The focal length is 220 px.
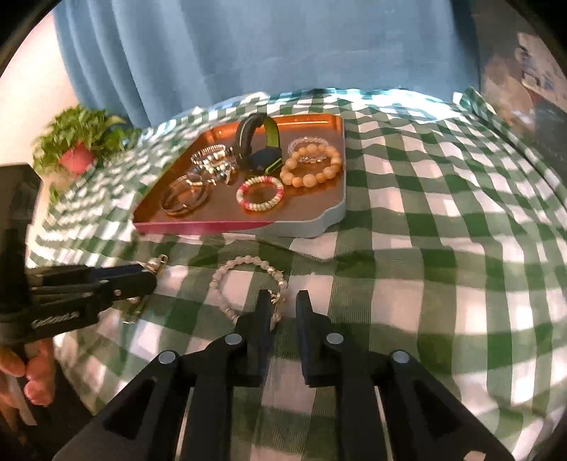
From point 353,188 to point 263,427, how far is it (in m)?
0.204

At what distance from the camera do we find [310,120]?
1.048 ft

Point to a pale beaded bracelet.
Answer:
(245, 280)

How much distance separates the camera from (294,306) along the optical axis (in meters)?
0.135

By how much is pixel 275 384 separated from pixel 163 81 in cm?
75.7

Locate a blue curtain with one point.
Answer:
(248, 53)

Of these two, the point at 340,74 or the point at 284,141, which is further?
the point at 340,74

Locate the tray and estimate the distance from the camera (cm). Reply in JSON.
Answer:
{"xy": [305, 227], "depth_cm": 15.9}

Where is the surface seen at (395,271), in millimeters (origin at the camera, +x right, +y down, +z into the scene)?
(72, 19, 124)

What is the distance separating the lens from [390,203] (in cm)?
17.7

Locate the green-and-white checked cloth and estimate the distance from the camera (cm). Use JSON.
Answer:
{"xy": [425, 248], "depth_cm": 13.1}

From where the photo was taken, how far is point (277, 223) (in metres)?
0.161

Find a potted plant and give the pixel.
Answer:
(82, 142)

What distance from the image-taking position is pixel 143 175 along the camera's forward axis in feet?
1.087

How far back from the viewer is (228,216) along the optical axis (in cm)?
21.1

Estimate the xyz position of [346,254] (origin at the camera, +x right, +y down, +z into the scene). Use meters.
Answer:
(0.045, 0.009, 0.150)

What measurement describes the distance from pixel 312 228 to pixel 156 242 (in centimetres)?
16.2

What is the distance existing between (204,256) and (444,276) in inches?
7.21

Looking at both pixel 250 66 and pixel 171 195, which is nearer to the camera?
pixel 171 195

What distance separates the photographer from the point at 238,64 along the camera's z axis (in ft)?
1.416

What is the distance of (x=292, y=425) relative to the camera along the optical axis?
8.7 cm

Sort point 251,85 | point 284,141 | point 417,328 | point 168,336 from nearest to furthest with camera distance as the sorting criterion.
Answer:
point 417,328 < point 168,336 < point 284,141 < point 251,85
